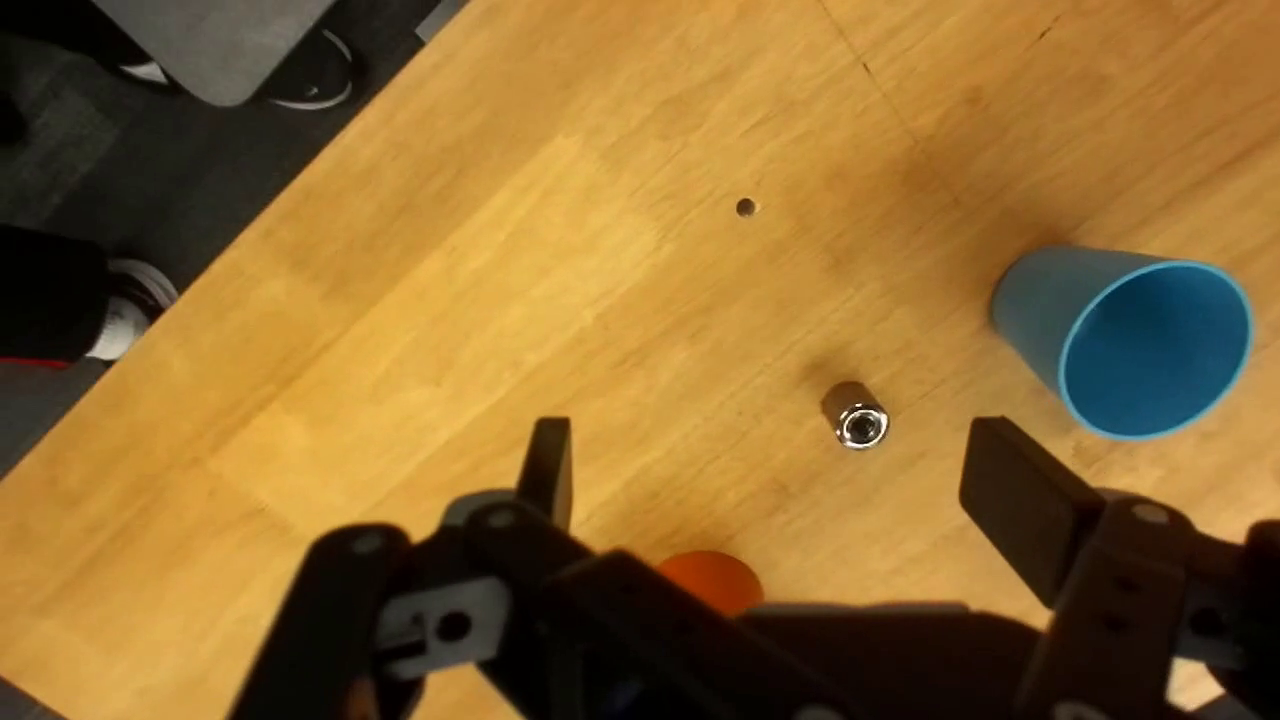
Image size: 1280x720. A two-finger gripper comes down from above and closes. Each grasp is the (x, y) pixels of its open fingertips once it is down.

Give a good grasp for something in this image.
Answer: [[811, 431], [890, 383]]

